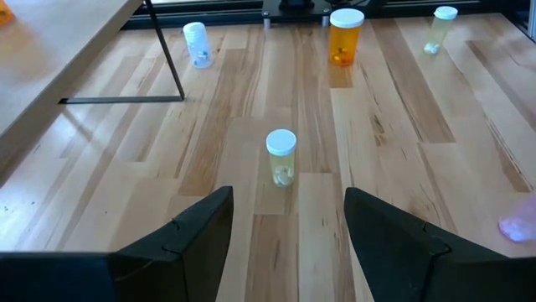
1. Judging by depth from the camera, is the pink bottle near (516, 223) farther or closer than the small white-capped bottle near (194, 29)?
closer
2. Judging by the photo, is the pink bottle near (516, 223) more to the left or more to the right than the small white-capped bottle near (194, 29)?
right
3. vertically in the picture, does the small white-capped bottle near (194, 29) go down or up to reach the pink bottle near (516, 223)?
down
